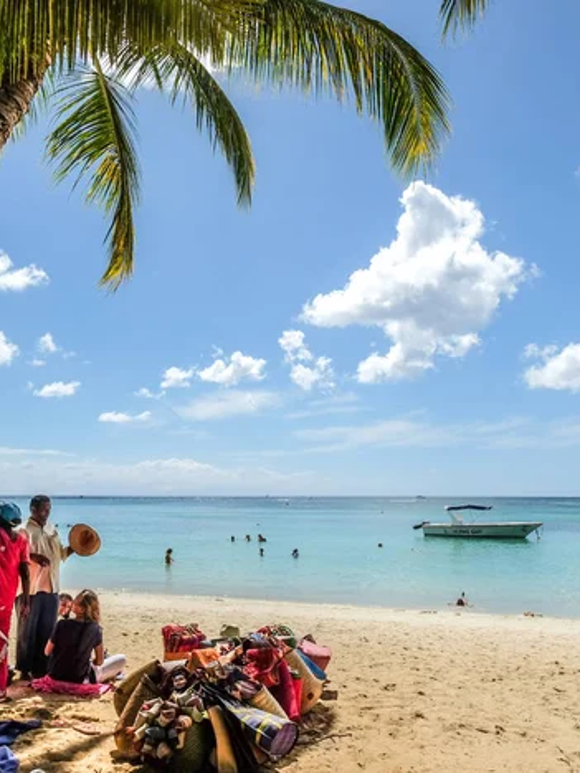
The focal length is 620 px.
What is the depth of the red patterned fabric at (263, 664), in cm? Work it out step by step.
Endpoints: (269, 646), (270, 688)
Physical size ≈ 29.7 cm
Apparent size = √((270 − 269)² + (688 − 646)²) = 42 px
Depth = focal length × physical size ÷ apparent size = 620 × 29.7 ÷ 42 = 438.4 cm
